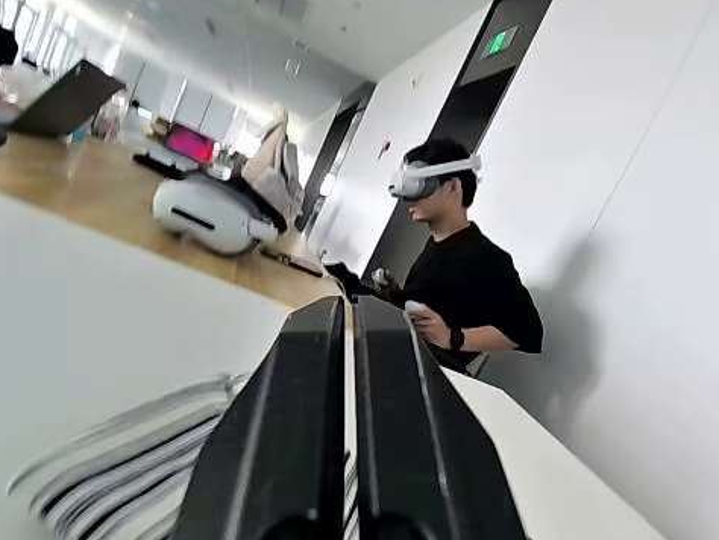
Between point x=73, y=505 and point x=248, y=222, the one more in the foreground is point x=73, y=505.
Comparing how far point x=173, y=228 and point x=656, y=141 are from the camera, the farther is point x=656, y=141.
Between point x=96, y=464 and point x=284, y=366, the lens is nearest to point x=284, y=366.
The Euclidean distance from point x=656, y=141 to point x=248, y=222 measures 117.9 centimetres.
